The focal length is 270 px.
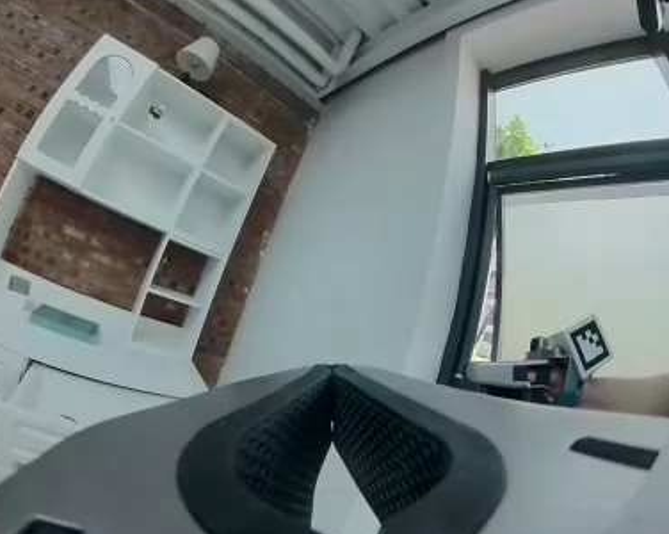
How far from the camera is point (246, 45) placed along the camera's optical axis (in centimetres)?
137.1

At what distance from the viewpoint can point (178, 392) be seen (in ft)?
2.62

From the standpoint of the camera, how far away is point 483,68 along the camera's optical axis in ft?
3.79

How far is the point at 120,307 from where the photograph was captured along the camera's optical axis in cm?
115.3

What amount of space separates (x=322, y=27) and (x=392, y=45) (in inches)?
22.16

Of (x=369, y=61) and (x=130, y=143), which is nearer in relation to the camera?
(x=130, y=143)

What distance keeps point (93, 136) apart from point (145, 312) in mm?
886

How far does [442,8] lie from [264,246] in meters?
1.77

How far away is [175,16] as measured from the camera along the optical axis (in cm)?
109.5

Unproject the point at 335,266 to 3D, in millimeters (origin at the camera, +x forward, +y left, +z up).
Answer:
(1145, -4, 3)

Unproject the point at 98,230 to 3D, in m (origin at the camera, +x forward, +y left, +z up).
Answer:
(1.058, 1.156, 0.155)

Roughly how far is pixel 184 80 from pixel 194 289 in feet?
3.72

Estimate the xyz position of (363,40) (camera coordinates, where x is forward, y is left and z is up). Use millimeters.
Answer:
(1513, -215, 1593)

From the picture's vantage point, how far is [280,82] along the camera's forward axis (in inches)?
64.25

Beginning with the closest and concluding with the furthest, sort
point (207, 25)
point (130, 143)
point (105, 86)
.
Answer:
point (105, 86) < point (130, 143) < point (207, 25)

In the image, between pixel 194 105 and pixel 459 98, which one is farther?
pixel 194 105

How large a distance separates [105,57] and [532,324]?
203.1cm

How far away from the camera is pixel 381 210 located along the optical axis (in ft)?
3.48

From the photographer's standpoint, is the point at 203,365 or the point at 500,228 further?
the point at 203,365

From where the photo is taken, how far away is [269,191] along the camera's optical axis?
5.475 ft

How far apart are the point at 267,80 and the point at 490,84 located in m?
1.41

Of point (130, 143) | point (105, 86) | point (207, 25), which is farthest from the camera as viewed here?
point (207, 25)

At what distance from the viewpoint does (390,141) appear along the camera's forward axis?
1179 mm
